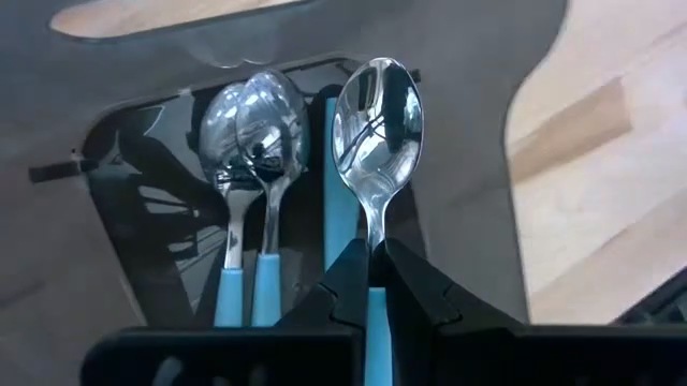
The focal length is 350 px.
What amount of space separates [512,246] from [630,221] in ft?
0.26

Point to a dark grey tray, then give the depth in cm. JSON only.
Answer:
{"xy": [141, 183], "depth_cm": 13.1}

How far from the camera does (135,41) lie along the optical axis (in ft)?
0.40

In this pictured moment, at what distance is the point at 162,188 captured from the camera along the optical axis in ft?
0.44

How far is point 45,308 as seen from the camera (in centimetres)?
13.1

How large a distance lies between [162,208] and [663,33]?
25.4 cm

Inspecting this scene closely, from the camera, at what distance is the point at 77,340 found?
13.6 centimetres

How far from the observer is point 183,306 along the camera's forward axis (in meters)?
0.14

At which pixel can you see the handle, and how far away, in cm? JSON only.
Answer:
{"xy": [375, 321], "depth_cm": 9.9}

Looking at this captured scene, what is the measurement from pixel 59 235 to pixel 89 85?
0.185 ft

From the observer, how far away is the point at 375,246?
0.327ft

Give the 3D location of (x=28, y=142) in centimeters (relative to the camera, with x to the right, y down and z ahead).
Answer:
(-11.1, -1.9, 12.0)

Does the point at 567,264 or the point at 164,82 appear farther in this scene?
the point at 567,264

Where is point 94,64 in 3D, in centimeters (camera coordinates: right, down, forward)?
(-8.8, -4.6, 12.0)

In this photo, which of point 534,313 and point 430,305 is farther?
point 534,313

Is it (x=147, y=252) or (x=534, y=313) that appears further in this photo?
(x=534, y=313)

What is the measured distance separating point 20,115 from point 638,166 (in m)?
0.28

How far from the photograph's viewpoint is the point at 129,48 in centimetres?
12.2

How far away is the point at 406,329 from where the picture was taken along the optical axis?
0.07m

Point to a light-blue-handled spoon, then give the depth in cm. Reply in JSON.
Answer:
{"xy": [375, 118], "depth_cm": 10.3}
